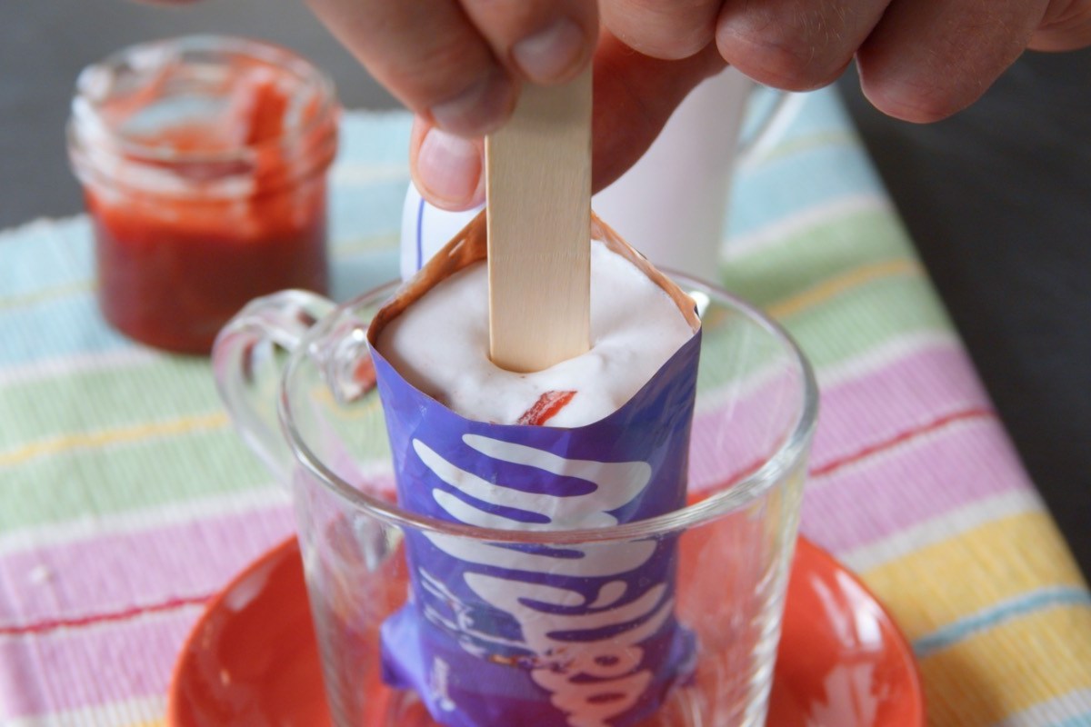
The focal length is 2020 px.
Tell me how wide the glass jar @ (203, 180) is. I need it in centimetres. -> 6.6 centimetres
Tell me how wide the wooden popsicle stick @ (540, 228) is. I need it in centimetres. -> 1.6 centimetres
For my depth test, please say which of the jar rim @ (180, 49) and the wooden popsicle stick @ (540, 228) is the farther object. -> the jar rim
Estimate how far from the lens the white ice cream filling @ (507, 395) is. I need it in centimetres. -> 33.6 centimetres
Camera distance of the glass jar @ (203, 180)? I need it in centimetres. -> 50.4 centimetres
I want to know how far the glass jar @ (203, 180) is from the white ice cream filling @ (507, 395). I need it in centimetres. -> 19.2 centimetres
